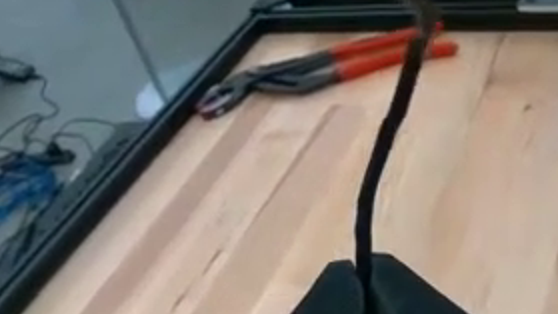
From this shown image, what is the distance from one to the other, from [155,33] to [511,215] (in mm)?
2528

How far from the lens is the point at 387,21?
0.674 meters

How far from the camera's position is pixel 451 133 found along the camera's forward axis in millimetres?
522

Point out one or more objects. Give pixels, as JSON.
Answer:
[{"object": "cord", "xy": [363, 239]}]

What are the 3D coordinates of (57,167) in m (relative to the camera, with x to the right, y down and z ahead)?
(-0.741, 0.034, 2.200)

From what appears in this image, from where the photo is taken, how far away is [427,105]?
1.837 feet

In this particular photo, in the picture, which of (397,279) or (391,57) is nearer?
(397,279)

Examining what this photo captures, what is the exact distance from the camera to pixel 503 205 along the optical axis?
445 millimetres

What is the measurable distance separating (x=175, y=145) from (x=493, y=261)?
33.4cm

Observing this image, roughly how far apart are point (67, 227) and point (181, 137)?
0.473 ft

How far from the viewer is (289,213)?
0.505 meters

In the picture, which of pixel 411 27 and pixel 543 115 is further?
pixel 411 27

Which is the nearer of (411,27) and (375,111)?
(375,111)

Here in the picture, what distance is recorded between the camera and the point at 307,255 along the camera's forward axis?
0.465 meters

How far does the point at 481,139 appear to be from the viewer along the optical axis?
505 millimetres

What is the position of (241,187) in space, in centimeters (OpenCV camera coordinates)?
(-3.2, 2.6, 55.1)

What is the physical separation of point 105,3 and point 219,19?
838 mm

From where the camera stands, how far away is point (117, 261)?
524mm
